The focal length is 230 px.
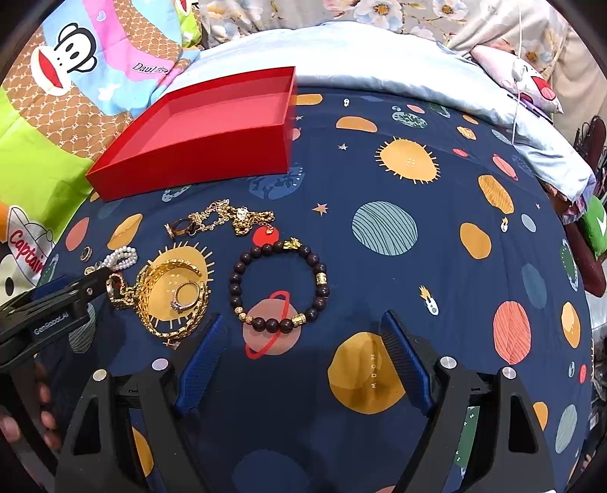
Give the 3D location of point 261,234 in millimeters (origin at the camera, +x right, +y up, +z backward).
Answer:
(-31, 15, -169)

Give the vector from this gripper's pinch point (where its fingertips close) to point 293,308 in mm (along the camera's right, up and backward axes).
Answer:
(-8, 5, -9)

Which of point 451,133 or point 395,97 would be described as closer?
point 451,133

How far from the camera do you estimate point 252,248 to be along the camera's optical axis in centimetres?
15.7

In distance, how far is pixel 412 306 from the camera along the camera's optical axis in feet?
0.436

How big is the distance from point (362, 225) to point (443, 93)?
1.157ft

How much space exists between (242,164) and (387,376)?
7.51 inches

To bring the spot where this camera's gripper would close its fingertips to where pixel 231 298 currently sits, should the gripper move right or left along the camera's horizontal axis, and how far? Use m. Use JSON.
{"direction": "left", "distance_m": 0.047}

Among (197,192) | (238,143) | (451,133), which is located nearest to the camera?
(238,143)

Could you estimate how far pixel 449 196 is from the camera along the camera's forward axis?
18.1 cm

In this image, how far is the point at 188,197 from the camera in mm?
196

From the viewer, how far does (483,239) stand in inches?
6.12

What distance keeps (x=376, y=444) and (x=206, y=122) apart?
39.7 centimetres

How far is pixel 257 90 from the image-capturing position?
1.035 ft

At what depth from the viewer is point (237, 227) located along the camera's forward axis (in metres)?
0.172

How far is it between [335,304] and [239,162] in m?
0.140

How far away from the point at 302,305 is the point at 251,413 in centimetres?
7.2

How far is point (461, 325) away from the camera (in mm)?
122

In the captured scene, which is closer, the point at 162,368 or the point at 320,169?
the point at 162,368

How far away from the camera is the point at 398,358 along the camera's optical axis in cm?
8.9

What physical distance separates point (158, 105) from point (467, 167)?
18.46 inches

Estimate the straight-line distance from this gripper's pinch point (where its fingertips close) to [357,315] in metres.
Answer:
0.030

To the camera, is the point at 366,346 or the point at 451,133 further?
the point at 451,133

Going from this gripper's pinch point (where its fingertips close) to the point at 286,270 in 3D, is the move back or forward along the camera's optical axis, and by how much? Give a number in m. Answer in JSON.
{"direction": "forward", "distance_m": 0.023}

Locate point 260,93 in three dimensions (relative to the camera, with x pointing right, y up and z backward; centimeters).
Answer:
(-7.3, 26.9, -32.0)

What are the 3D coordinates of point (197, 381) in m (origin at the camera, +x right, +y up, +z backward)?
(-0.038, -0.045, -0.069)

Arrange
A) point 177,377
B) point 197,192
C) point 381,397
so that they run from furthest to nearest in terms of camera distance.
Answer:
point 197,192 → point 381,397 → point 177,377
